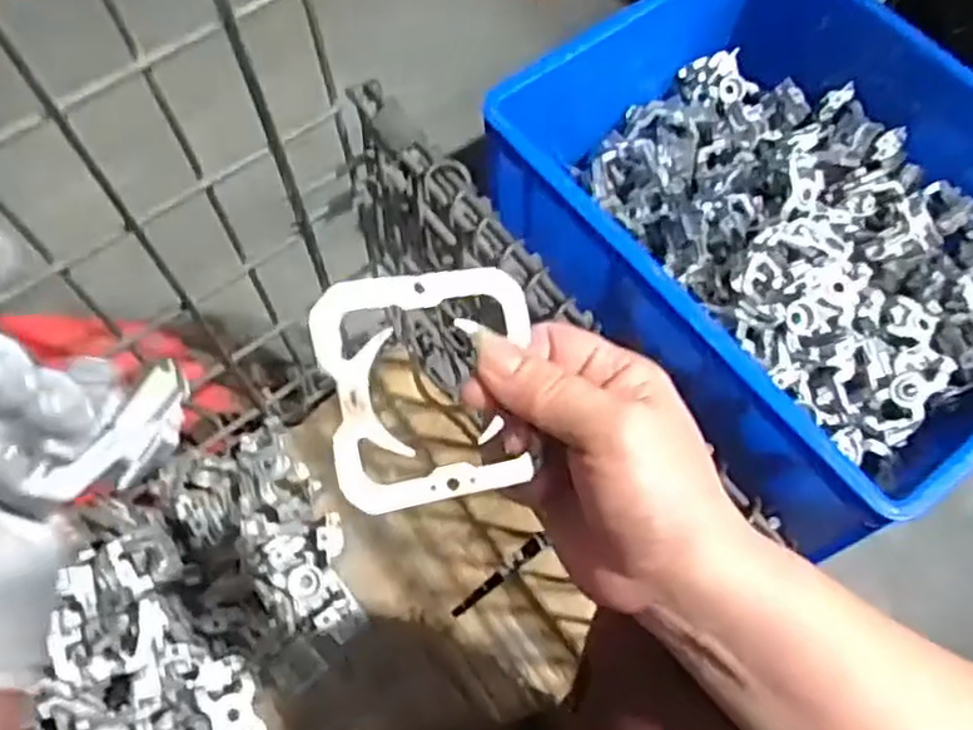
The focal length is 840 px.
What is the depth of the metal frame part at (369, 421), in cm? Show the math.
Endpoints: (421, 274), (421, 506)
Real size ~ 7.9 cm
Size in pixels = 506 - 274 = 232 px
Distance = focal length * real size / size in pixels = 840 * 7.9 / 232 = 28.6 cm
